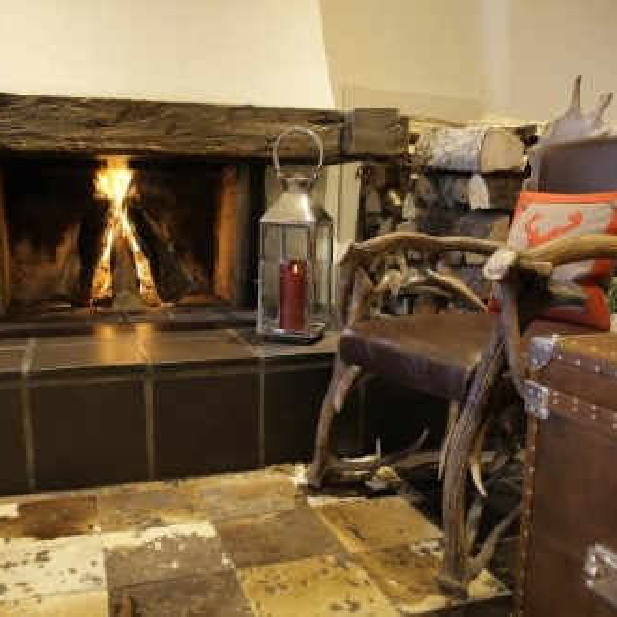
the metal lantern at (296, 258) measured length	0.57 metres.
depth reading for the orange pillow at (576, 223)	2.08 metres.
the birch log at (470, 150) camera depth	2.62 metres.
breadth of the metal lantern at (296, 258)	0.19 metres.
